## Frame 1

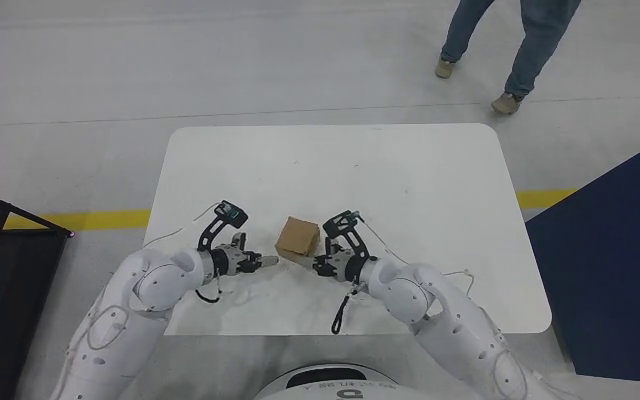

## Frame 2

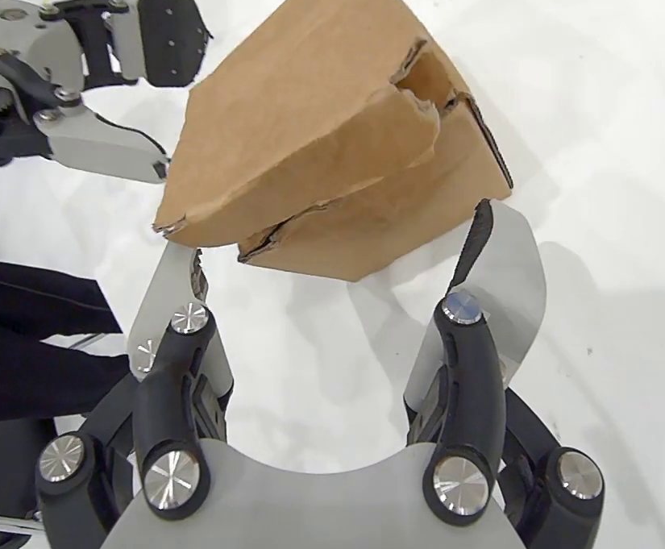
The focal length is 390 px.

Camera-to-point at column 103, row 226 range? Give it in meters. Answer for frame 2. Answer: 0.325
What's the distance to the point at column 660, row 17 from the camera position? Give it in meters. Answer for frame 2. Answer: 0.128
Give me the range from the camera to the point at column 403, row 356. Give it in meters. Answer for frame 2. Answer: 0.178
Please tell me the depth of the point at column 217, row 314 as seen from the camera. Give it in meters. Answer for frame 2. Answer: 0.244
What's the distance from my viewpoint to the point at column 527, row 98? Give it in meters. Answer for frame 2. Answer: 0.154
